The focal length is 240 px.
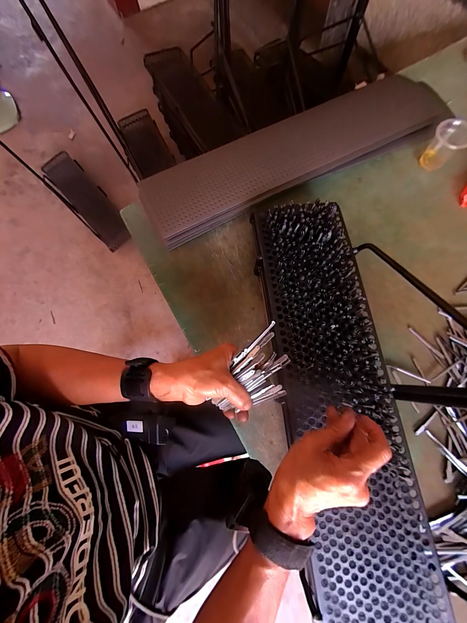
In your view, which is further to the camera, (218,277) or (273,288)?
(218,277)

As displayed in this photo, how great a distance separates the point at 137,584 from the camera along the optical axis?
303mm

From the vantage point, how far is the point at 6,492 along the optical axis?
0.609 ft

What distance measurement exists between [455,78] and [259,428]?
0.910 metres

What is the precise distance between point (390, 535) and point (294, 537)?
0.458 feet

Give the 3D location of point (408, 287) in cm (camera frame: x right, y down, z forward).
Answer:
(31.5, -4.2, 43.4)

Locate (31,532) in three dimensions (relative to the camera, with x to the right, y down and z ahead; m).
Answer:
(-0.164, 0.180, 0.196)

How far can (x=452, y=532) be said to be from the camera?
0.329m

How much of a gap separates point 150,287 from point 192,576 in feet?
3.039

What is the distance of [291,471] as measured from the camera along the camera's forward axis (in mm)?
240

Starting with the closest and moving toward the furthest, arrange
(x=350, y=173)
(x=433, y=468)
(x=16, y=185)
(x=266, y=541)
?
1. (x=266, y=541)
2. (x=433, y=468)
3. (x=350, y=173)
4. (x=16, y=185)

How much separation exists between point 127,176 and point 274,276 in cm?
119.4

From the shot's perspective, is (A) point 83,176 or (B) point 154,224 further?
(A) point 83,176

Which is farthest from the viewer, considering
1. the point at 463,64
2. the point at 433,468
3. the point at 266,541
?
the point at 463,64

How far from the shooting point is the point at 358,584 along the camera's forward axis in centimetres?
27.0

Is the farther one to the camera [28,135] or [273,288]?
[28,135]

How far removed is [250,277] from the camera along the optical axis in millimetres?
444

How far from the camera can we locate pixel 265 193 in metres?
0.461

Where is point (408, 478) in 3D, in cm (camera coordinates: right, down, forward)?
(21.0, 20.1, 28.9)

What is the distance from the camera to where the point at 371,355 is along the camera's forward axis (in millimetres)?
324

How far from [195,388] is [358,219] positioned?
1.469 feet

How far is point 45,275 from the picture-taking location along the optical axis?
1.062m

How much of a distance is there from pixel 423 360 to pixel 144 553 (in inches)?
19.36
